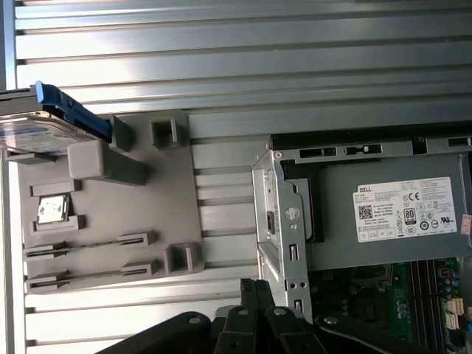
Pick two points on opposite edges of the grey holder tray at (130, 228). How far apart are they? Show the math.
True size: about 21.6 cm
Edges: (22, 211), (195, 189)
Size in pixels = sqrt((195 - 22)^2 + (211 - 189)^2) = 174 px
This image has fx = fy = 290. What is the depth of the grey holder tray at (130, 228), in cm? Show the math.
Distance from the camera = focal length * true size / size in pixels = 290 * 21.6 / 174 = 36.0 cm
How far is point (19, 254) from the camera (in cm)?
36.4
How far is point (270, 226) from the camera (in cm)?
33.1
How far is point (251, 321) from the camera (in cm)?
10.4
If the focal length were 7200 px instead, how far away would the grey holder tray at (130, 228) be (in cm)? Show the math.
Distance from the camera = focal length * true size / size in pixels = 7200 * 21.6 / 174 = 893.8 cm
